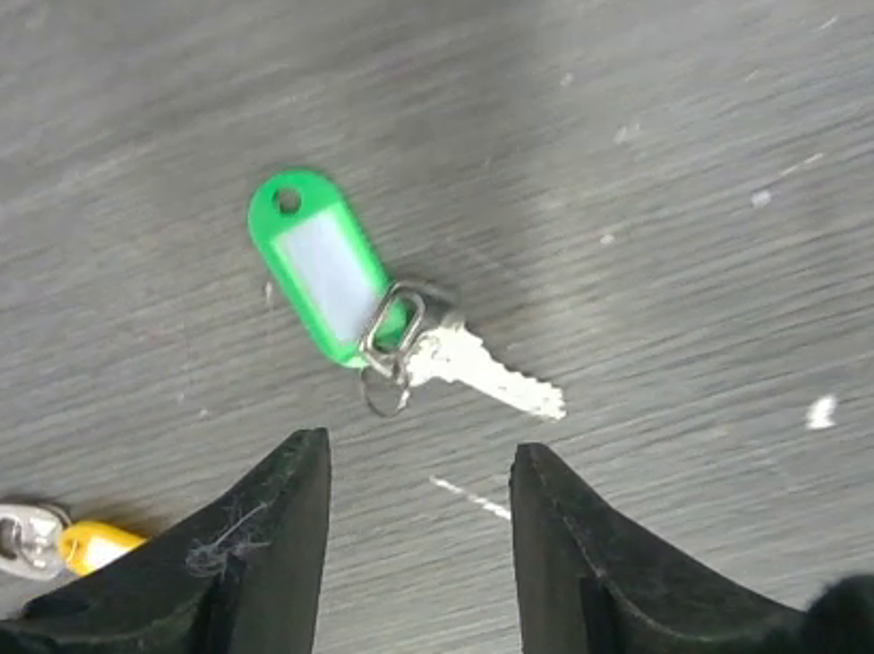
Which way would you flick the yellow-tagged key located at column 90, row 546, left or right from the camera's view, to widen its gap to the green-headed key located at column 317, row 253?
left
Sweeping a ruler's edge top-to-bottom across the picture, which object does it meet first, the yellow-tagged key located at column 90, row 546 or the green-headed key located at column 317, row 253?
the green-headed key
Approaching the green-headed key located at column 317, row 253 to sweep it over to the yellow-tagged key located at column 90, row 546: come at it from the right or left, in camera terms?
right
